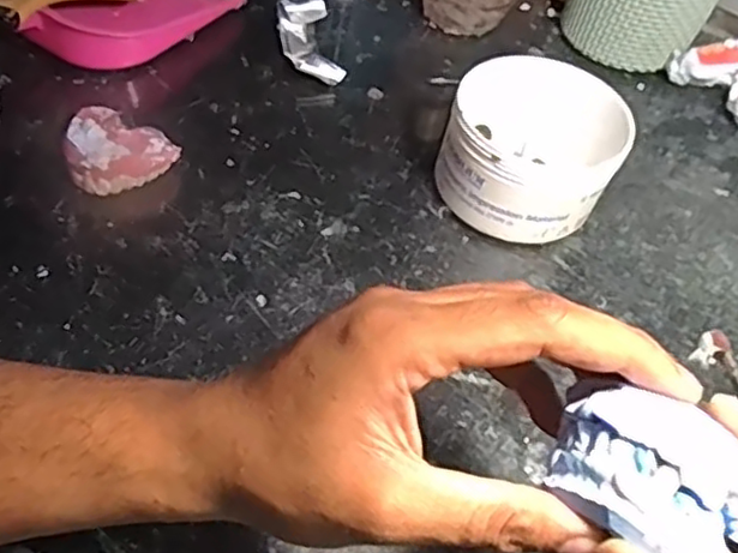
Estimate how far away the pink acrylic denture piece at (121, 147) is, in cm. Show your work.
Opposite edges: (62, 150), (181, 150)
Physical span: about 6.8 cm
Apparent span = 181 - 62 = 119 px
Focal length: about 760 px
Distance = focal length * physical span / apparent span = 760 * 6.8 / 119 = 43.4 cm
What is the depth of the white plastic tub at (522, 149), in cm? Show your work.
Opposite edges: (438, 149), (631, 149)
Physical span: about 10.7 cm
Apparent span = 631 - 438 = 193 px
Distance = focal length * physical span / apparent span = 760 * 10.7 / 193 = 42.1 cm
